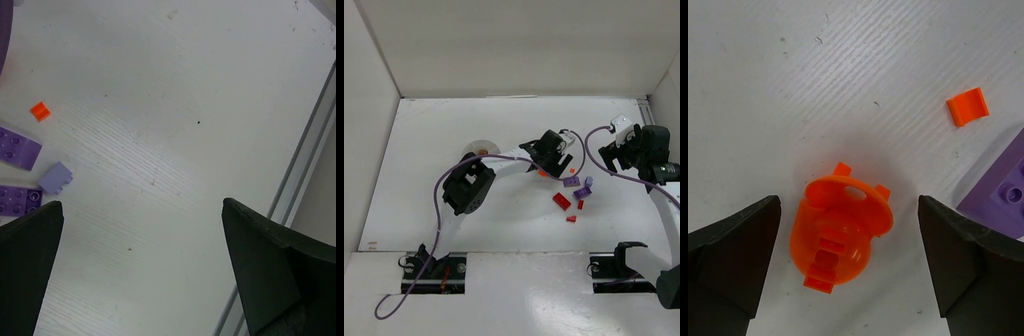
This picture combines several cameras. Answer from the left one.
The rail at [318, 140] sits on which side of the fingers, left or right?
right
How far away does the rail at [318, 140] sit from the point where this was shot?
463 mm
